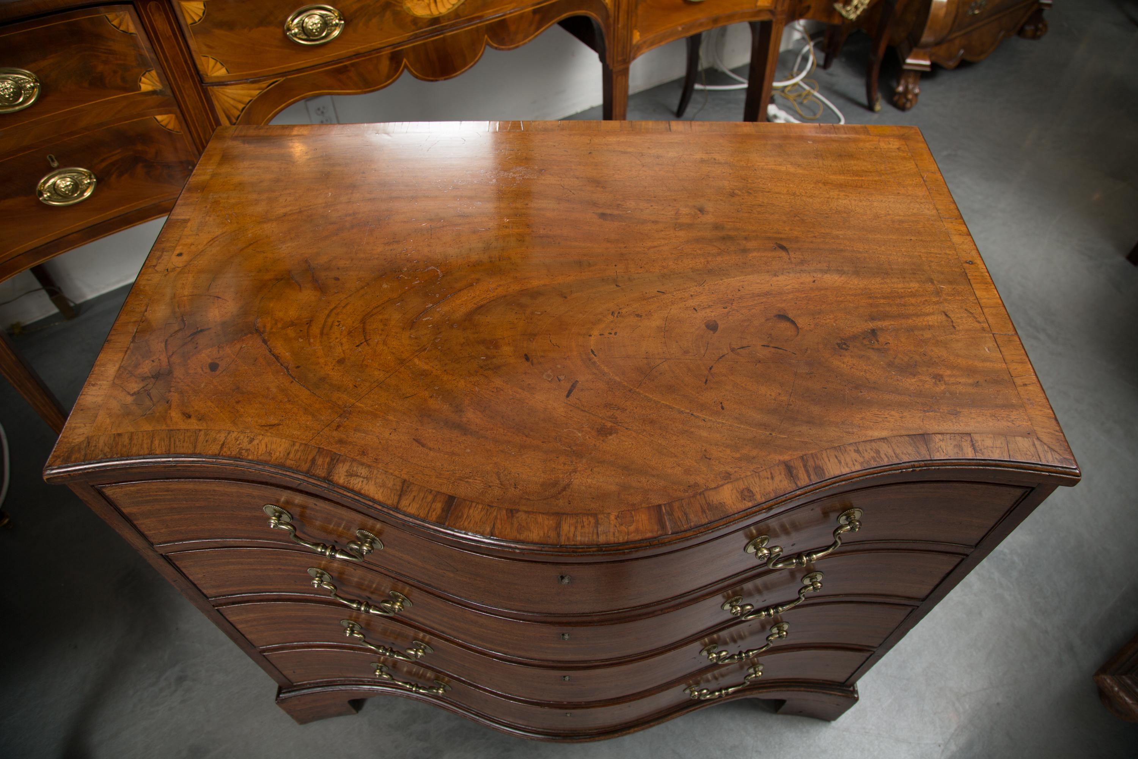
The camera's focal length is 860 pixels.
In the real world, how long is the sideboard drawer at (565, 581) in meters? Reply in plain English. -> The object referred to as the sideboard drawer at (565, 581) is roughly 0.920 m long.
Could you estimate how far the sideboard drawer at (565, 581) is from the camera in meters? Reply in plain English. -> The sideboard drawer at (565, 581) lies at roughly 0.874 m from the camera.
